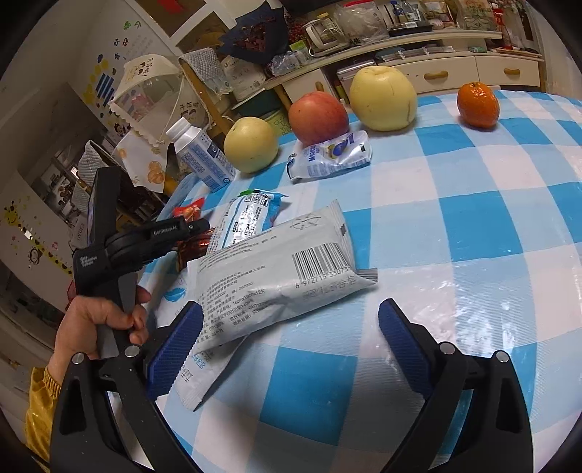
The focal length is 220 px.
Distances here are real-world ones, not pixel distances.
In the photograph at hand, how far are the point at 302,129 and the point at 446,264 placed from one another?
214 millimetres

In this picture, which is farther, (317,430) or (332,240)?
(332,240)

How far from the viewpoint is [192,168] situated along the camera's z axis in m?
0.320

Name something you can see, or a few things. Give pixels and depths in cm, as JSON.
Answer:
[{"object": "small blue-and-white sachet", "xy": [331, 156], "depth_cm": 21.8}, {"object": "barcode", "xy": [321, 262], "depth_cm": 13.3}]

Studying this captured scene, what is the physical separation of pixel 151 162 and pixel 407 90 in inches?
53.65

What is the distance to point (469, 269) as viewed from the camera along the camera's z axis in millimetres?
104

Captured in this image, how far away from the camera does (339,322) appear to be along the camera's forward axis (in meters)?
0.131

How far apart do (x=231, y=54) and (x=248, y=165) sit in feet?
3.947

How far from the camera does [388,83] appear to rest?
0.561 feet

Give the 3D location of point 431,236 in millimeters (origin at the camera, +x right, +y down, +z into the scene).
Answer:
(94, -3, 130)

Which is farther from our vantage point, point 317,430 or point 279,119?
point 279,119

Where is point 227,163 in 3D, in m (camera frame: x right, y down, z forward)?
(-0.109, -0.129, 0.349)

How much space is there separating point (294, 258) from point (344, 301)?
4.3cm

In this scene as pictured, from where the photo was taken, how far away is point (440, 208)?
5.41 inches

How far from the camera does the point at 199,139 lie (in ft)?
0.968

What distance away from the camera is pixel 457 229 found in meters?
0.121

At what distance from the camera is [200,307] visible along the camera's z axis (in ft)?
0.357

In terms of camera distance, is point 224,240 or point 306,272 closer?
point 306,272
